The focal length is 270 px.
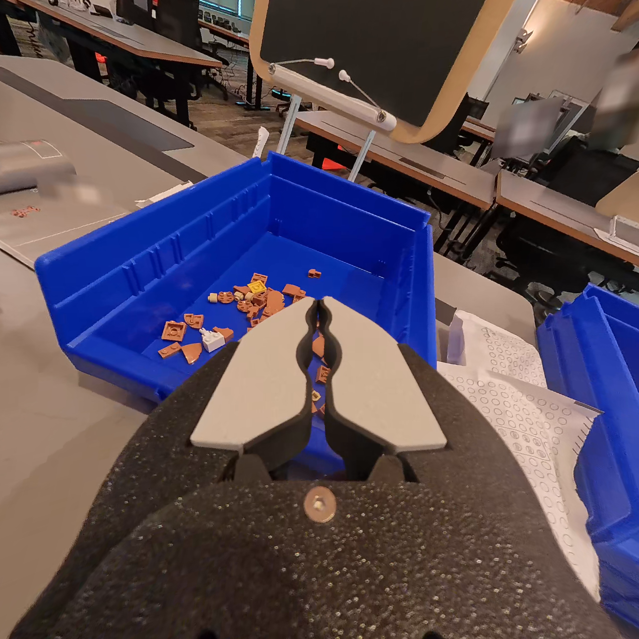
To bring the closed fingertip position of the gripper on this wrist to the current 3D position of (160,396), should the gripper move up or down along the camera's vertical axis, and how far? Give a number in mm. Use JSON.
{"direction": "down", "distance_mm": 56}

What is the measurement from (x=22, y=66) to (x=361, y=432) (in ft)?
3.338

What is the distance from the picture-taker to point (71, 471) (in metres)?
0.161

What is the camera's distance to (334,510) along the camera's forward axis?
49 millimetres

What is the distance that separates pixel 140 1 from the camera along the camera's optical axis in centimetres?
234.5

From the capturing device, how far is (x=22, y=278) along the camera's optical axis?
9.44 inches

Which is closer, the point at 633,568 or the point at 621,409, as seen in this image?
the point at 633,568

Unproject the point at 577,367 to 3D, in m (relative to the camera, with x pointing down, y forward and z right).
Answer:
(0.051, 0.287, 0.277)

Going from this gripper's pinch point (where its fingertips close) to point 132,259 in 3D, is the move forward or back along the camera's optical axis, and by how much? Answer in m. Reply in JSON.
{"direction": "forward", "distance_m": 0.039}

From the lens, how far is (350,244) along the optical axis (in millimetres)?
368

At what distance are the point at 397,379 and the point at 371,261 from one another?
0.313 metres

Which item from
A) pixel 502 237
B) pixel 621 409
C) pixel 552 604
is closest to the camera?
pixel 552 604

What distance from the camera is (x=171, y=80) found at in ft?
7.166

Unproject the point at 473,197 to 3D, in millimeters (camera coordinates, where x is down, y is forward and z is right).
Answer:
(-598, 1313, 754)

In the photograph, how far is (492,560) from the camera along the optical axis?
0.043 m

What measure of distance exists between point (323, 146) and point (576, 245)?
1.456 m

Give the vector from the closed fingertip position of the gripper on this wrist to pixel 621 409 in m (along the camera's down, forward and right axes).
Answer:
(0.083, 0.075, 0.247)

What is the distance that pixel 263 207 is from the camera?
1.138ft

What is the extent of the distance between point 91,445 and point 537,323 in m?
2.512

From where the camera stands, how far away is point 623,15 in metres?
4.603

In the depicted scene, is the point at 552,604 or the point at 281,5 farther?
the point at 281,5

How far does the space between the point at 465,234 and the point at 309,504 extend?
10.694 ft

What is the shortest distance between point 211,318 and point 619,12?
8644 millimetres

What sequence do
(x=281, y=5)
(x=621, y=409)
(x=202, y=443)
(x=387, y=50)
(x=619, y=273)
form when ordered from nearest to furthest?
(x=202, y=443) → (x=621, y=409) → (x=387, y=50) → (x=281, y=5) → (x=619, y=273)

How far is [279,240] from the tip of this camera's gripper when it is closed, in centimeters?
26.5

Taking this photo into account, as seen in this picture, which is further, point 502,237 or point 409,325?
point 502,237

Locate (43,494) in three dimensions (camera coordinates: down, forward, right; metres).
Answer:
(0.099, 0.152, -0.156)
